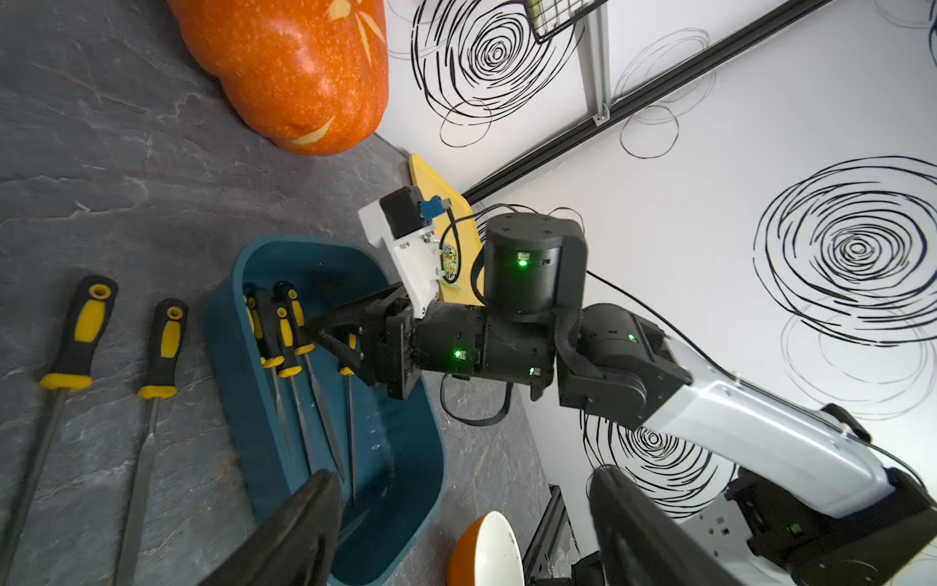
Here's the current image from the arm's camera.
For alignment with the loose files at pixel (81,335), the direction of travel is left.
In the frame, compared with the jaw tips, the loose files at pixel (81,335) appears higher.
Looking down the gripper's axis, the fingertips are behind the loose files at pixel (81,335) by 87 mm.
